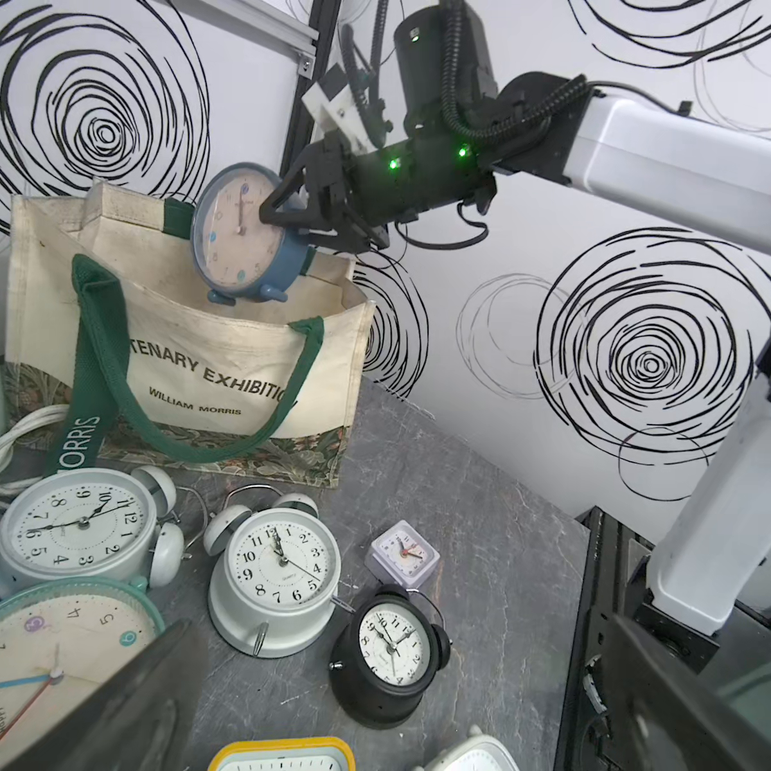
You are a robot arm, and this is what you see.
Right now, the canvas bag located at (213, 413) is 35.8 cm from the gripper tips.
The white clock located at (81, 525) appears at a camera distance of 35.1 cm.
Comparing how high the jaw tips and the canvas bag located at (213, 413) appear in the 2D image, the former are lower.
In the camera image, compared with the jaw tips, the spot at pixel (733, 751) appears lower.
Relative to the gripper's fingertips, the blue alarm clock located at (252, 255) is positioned 15.2 cm to the left, 0.6 cm up and 38.0 cm forward.
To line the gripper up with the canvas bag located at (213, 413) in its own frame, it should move 17.9 cm to the left and 11.3 cm down.
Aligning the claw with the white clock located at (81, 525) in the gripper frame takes 26.4 cm to the left and 16.3 cm down.
